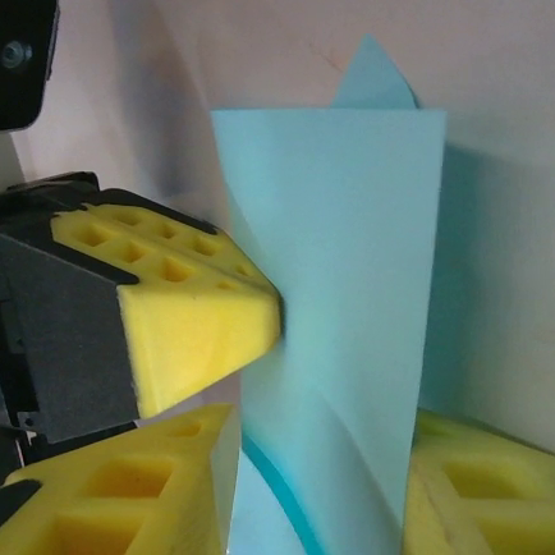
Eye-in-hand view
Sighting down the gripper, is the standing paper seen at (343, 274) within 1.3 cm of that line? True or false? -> False.
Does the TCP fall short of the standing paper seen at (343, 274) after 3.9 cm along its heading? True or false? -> False.
